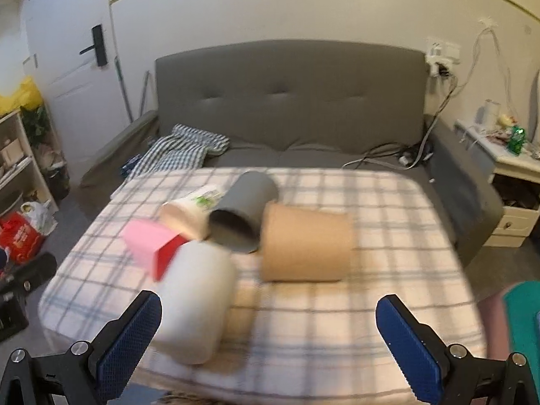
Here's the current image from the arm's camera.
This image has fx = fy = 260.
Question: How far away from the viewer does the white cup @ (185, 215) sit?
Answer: 11.8 in

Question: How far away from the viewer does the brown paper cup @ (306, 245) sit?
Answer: 9.3 in

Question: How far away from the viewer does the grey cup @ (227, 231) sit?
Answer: 13.4 in

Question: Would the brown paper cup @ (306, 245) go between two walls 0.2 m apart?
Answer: Yes

